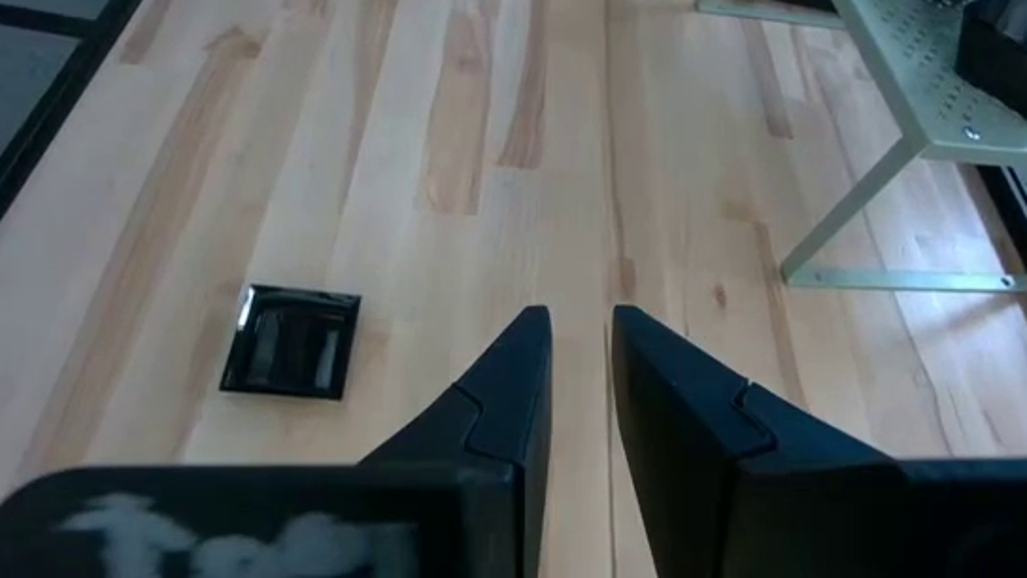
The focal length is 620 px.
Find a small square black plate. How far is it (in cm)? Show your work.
Location: (295, 335)
Endpoints: (234, 337), (349, 349)
Size in pixels = sqrt((349 - 234)^2 + (349 - 337)^2) = 116 px
Actual size ≈ 6.1 cm
Distance from the camera = focal length * actual size / size in pixels = 620 * 6.1 / 116 = 32.6 cm
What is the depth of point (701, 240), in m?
0.446
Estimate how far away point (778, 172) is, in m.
0.502
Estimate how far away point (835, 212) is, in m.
0.385
